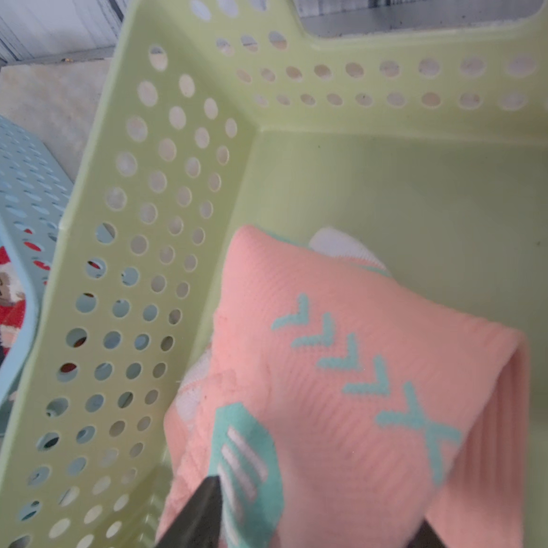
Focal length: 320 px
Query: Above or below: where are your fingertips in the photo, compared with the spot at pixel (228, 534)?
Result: In the photo, the fingertips are above the spot at pixel (228, 534).
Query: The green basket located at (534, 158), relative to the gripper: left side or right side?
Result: Aligning the TCP with the green basket requires a shift to the right.
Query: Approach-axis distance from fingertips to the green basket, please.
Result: In the gripper's forward direction, the gap from the tips to the green basket measures 7.6 centimeters.
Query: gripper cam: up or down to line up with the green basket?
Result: In this camera frame, the fingers aim at the green basket once they move up.
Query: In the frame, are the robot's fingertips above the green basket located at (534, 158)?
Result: No.
